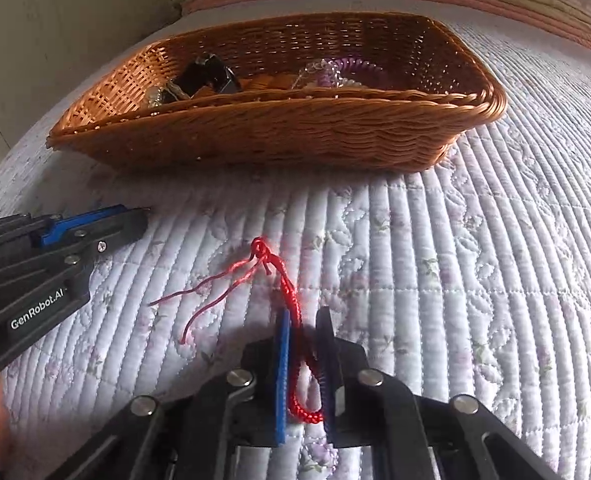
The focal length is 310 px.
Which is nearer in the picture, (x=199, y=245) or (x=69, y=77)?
(x=199, y=245)

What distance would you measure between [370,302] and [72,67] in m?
1.575

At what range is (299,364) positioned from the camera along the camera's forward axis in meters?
0.115

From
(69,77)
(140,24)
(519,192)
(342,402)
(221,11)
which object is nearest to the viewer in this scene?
(342,402)

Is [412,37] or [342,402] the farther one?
[412,37]

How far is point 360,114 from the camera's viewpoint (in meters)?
0.117

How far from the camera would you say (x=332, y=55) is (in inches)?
9.59

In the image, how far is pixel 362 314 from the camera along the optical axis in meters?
0.126

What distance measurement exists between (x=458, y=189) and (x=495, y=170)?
4.1cm

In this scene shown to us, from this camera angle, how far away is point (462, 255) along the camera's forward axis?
13.6cm

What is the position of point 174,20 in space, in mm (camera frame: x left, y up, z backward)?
(793, 1419, -1523)

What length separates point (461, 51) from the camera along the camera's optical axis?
0.483 feet

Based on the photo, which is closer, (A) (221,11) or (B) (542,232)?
(B) (542,232)

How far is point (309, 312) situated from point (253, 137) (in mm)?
91

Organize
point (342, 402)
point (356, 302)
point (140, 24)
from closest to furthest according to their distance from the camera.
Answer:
point (342, 402), point (356, 302), point (140, 24)

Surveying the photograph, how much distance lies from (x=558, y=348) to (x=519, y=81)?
332 millimetres

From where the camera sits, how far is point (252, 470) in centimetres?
9.1

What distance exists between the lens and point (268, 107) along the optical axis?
121 millimetres

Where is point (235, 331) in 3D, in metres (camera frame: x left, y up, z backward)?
(0.026, -0.039, -0.128)

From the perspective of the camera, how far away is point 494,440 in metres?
0.050

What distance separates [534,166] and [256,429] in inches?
9.21

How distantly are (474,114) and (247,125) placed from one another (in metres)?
0.103

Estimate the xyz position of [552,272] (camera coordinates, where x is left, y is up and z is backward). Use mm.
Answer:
(-134, -16, -120)
